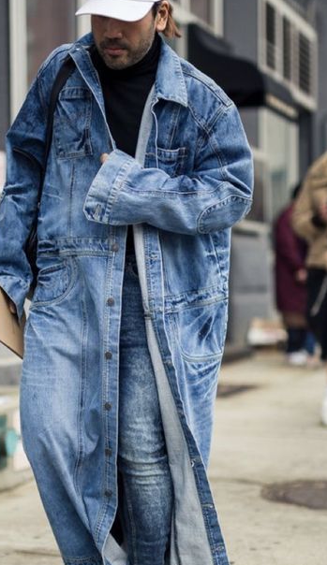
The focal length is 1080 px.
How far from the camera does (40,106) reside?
9.58ft

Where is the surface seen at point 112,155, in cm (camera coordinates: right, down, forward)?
(-13, -32, 271)

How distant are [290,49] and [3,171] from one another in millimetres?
8295

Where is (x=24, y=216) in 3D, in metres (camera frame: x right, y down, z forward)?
(-0.37, -0.18, 2.92)

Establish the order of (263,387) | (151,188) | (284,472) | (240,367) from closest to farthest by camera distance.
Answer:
(151,188) → (284,472) → (263,387) → (240,367)

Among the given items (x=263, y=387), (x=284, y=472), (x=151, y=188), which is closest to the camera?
(x=151, y=188)

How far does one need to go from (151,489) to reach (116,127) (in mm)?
940

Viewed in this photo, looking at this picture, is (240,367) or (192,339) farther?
(240,367)

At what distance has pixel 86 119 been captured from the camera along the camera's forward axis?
283 cm

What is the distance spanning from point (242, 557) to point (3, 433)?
142 centimetres

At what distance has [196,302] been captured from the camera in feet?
9.29

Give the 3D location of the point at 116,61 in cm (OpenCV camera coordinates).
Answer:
(-12, -56, 275)

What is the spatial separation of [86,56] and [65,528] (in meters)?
1.23

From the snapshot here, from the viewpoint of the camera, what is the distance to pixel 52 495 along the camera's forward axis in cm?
278

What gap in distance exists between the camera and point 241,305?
463 inches

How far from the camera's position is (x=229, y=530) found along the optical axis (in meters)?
4.22

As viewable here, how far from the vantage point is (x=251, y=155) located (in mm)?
2868

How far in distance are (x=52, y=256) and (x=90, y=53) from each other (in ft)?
1.78

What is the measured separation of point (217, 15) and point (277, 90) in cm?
129

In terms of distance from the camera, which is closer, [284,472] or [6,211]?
[6,211]

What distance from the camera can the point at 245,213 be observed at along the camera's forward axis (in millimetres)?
2879

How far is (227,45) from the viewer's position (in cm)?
1134
